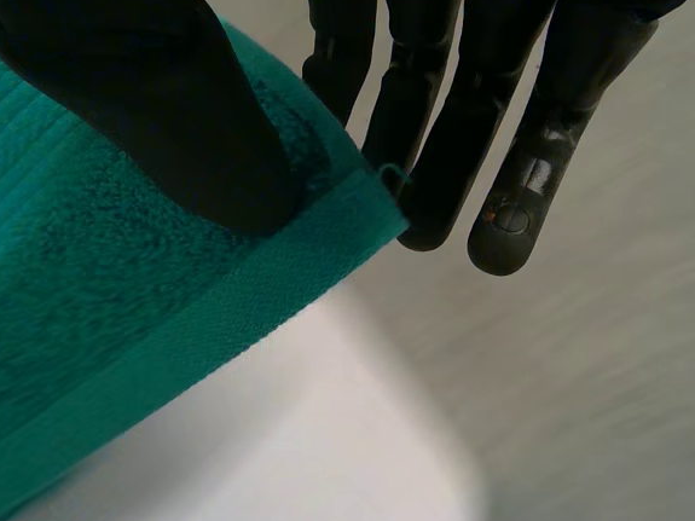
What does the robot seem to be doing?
It seems to be handling a green towel by its corner, perhaps to fold or move it.
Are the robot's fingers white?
No, they are black.
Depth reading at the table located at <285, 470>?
Around 377 mm.
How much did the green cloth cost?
I can't tell its price from the photo.
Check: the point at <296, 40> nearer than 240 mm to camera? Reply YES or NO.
NO
